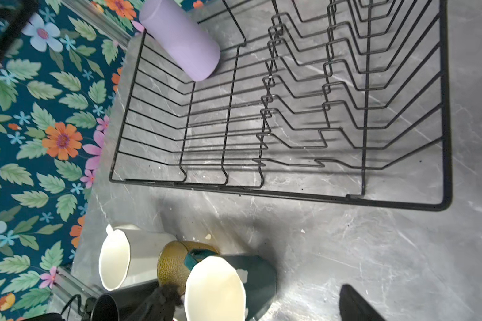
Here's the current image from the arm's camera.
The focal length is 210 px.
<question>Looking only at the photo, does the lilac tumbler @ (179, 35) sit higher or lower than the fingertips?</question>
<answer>Higher</answer>
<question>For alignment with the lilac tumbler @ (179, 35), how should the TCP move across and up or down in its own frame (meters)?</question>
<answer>Left 0.122 m and up 0.133 m</answer>
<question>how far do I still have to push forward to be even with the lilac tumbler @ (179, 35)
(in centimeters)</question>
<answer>Around 35.8 cm</answer>
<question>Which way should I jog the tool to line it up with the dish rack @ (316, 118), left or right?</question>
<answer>Right</answer>
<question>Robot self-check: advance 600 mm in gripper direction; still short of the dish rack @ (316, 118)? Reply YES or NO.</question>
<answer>NO</answer>
